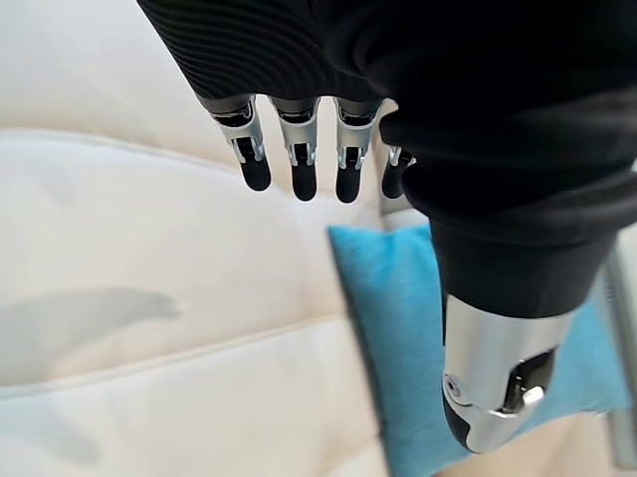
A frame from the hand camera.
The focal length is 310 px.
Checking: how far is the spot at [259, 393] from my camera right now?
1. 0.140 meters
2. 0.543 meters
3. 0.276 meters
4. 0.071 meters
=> 3. 0.276 meters
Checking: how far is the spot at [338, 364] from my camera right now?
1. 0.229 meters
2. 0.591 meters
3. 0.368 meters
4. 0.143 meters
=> 3. 0.368 meters
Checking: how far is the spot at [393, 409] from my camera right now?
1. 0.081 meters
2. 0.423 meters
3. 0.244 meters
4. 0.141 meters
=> 2. 0.423 meters
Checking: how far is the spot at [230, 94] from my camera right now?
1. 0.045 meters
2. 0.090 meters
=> 2. 0.090 meters
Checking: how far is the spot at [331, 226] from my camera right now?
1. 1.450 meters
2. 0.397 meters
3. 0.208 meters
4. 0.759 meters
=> 2. 0.397 meters
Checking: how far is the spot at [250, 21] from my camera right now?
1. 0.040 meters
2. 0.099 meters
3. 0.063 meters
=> 3. 0.063 meters
